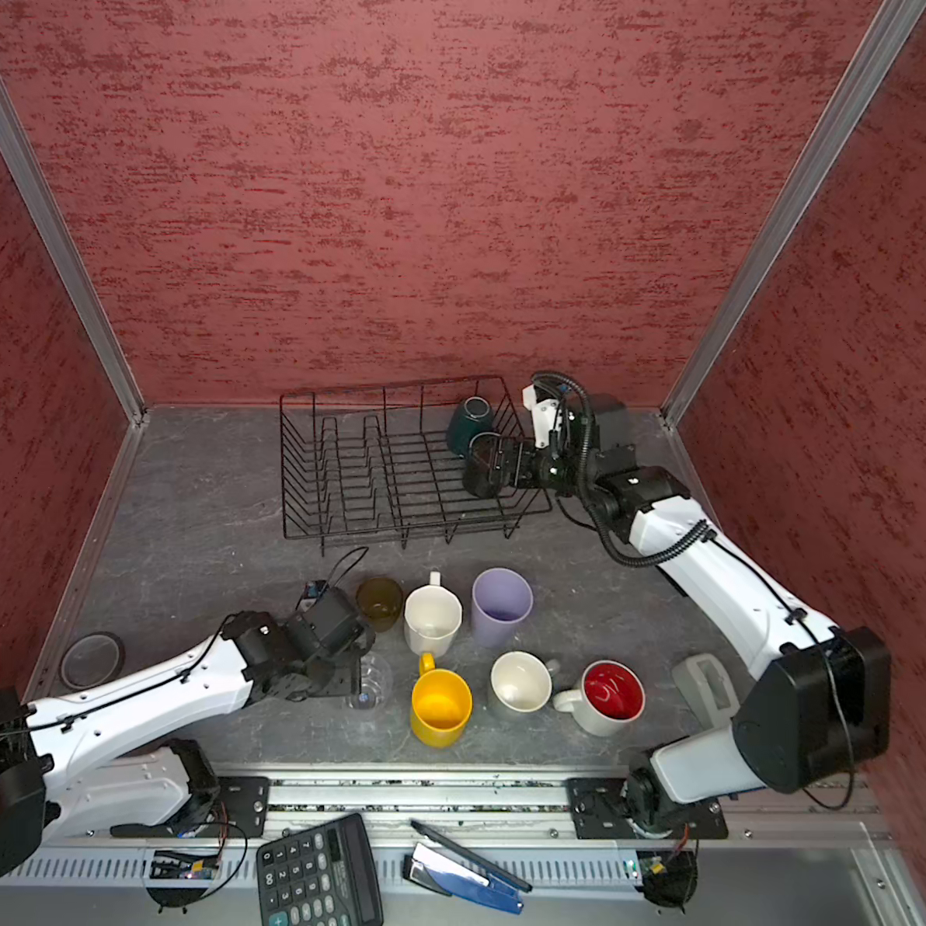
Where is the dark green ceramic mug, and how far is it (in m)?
(475, 416), 1.050 m
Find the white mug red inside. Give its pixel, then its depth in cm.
(610, 696), 83.6 cm
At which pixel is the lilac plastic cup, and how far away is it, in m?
(504, 597), 0.854 m
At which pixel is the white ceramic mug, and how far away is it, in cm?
(432, 612), 87.7 cm
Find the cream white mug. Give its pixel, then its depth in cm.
(518, 680), 82.7 cm
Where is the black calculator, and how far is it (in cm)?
(322, 876), 68.7 cm
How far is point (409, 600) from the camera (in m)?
0.834
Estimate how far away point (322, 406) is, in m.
1.266
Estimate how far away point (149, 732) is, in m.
0.490
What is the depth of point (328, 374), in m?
1.197
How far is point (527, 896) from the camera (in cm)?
67.6
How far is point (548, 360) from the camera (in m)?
1.181
